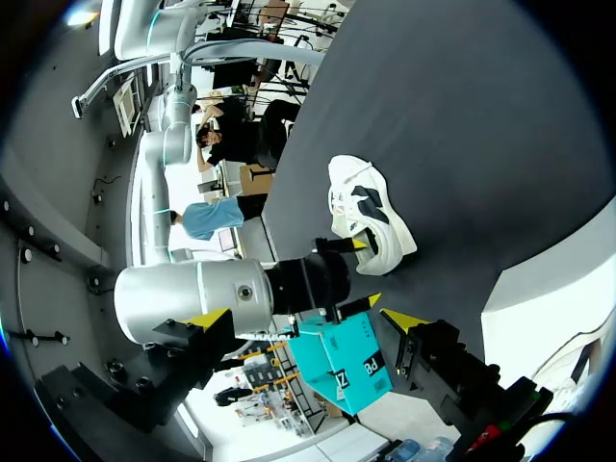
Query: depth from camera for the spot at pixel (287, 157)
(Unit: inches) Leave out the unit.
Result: 31.0
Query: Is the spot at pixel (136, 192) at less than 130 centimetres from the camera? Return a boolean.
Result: false
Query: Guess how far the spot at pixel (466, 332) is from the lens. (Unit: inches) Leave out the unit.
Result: 10.2
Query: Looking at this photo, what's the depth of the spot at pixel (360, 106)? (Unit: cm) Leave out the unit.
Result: 39.0
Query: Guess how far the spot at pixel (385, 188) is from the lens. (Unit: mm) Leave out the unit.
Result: 390
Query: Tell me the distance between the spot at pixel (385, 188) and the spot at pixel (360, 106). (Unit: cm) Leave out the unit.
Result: 20.5
